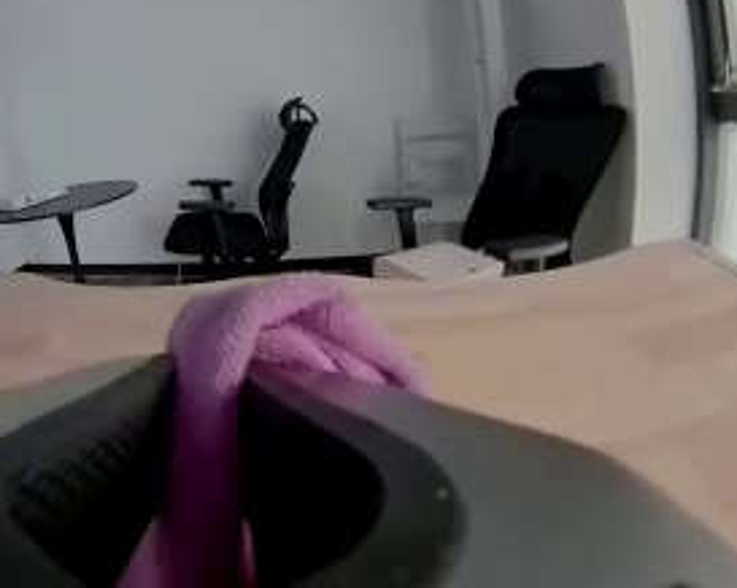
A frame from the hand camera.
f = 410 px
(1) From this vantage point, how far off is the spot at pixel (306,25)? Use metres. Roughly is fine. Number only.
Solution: 1.8
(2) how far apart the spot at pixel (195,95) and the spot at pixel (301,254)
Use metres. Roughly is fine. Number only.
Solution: 1.1
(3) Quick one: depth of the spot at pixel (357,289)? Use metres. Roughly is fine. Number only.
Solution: 0.6
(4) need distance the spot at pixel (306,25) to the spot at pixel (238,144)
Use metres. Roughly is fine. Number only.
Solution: 0.8
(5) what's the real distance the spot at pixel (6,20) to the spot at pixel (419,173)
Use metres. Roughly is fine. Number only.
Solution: 2.8
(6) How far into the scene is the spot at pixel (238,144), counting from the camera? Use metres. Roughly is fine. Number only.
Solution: 2.0
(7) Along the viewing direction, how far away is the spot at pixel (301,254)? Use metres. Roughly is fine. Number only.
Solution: 2.4
